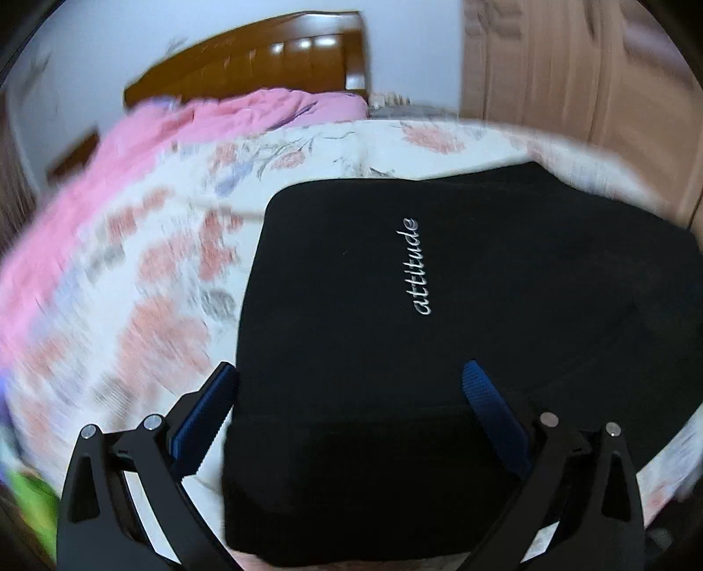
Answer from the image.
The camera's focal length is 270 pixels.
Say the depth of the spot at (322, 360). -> 11cm
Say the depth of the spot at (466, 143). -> 32cm
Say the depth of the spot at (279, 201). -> 18cm
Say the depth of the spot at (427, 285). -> 14cm
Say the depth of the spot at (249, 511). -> 8cm
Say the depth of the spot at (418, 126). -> 37cm
